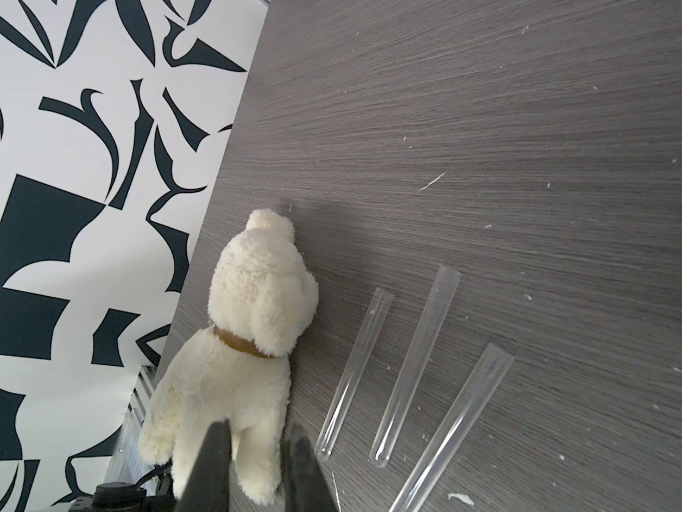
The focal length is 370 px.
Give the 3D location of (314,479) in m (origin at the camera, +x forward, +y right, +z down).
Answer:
(0.087, -0.007, 0.048)

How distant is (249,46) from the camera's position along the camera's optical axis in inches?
27.15

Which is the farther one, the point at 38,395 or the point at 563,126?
the point at 38,395

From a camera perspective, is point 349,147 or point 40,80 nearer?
point 349,147

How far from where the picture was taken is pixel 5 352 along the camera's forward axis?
1.599ft

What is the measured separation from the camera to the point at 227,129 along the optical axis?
0.69 metres

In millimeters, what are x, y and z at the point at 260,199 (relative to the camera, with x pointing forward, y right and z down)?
(525, -121, -79)

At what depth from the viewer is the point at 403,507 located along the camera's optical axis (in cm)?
28.6

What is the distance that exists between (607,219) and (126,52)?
0.65 meters

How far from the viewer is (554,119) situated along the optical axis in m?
0.28

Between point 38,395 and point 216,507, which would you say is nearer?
point 216,507

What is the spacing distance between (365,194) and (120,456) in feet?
2.05

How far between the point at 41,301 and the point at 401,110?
1.934 feet

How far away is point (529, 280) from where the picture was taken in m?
0.27

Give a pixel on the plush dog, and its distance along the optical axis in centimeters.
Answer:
(246,333), 31.4 centimeters

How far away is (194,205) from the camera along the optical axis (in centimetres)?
66.3

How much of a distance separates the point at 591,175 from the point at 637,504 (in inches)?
6.48

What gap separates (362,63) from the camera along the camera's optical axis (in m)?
0.44
